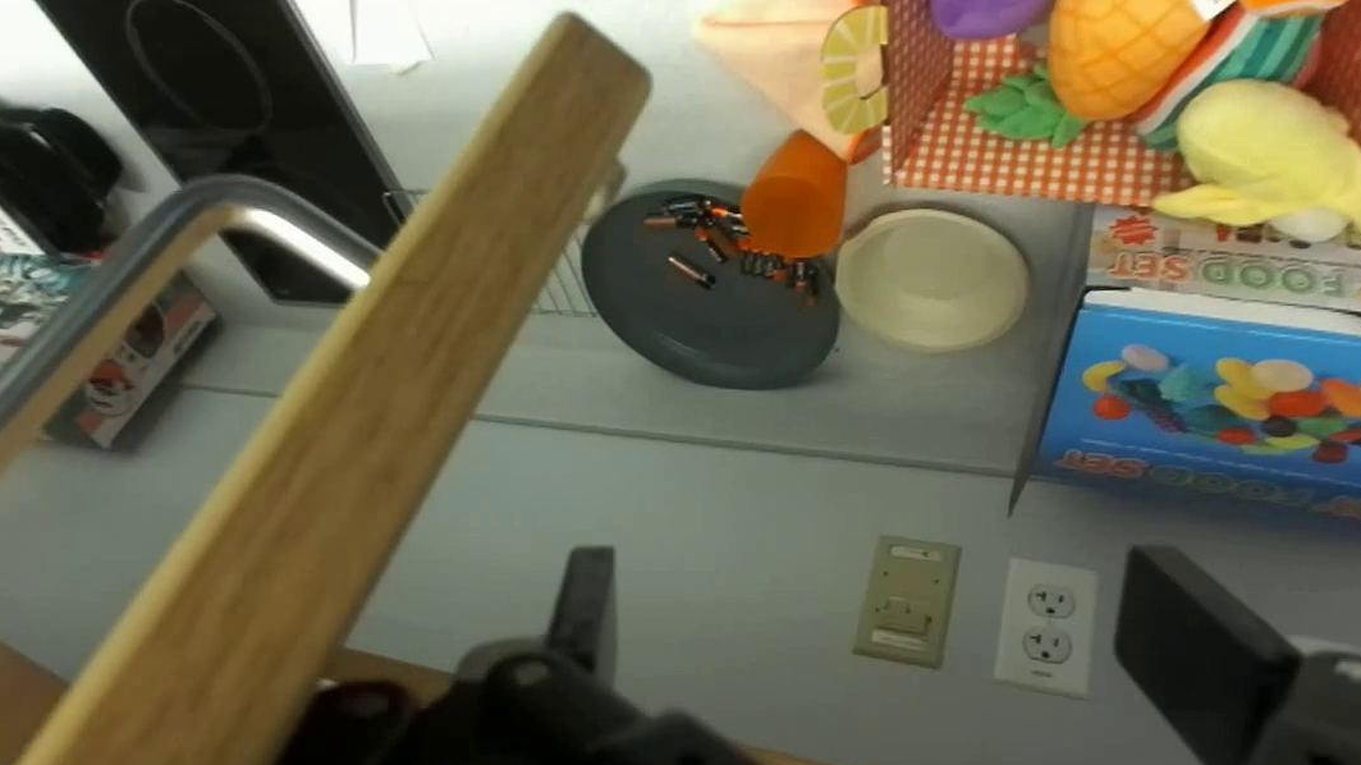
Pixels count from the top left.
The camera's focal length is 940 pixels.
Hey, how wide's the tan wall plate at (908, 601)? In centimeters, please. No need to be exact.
around 7 centimeters
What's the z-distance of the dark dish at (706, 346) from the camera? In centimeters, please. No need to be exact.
around 98 centimeters
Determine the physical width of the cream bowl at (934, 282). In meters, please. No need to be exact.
around 0.16 meters
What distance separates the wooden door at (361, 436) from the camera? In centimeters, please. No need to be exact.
around 10 centimeters
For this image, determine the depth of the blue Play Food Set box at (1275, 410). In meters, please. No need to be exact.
around 0.59 meters
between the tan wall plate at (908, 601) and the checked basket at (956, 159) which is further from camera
the tan wall plate
